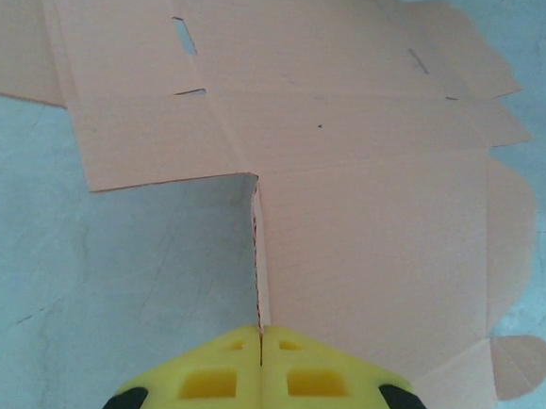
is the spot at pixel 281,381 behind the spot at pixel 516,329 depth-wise no
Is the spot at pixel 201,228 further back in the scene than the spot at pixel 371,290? yes
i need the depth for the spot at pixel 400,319 0.142 m
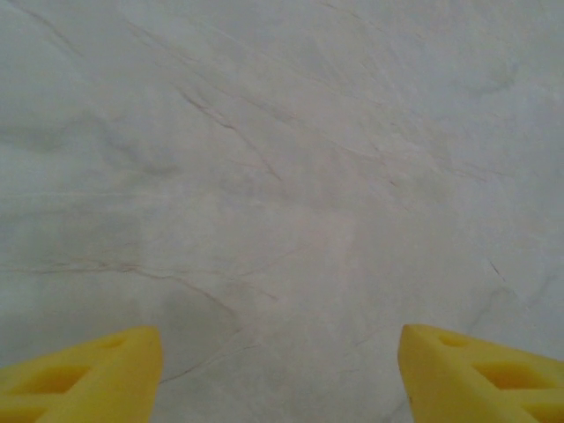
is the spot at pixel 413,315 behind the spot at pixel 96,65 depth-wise yes
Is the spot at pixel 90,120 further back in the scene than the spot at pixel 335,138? no
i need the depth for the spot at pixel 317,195 0.148 m
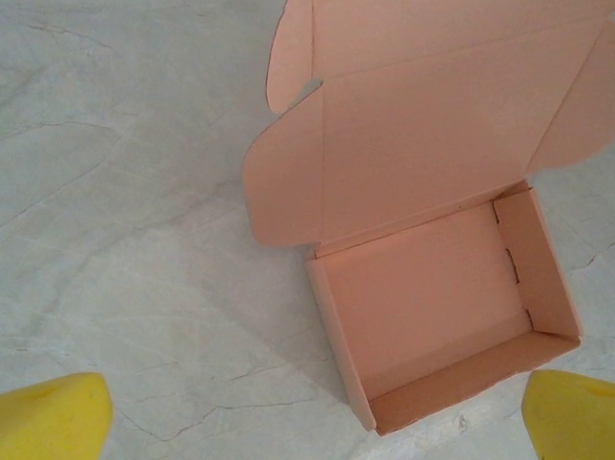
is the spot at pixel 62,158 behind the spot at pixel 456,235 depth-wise no
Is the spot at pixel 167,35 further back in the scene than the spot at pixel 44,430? yes
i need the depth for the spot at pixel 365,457 0.260 m
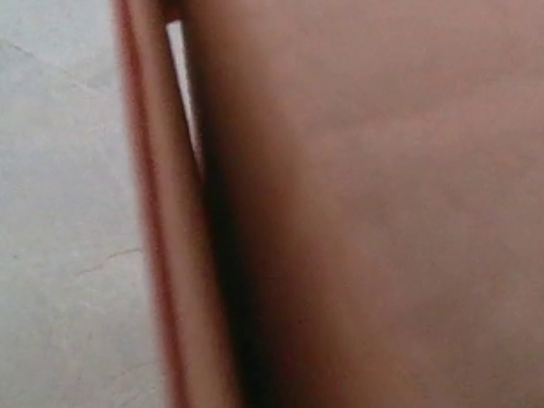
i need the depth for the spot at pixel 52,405 0.149 m
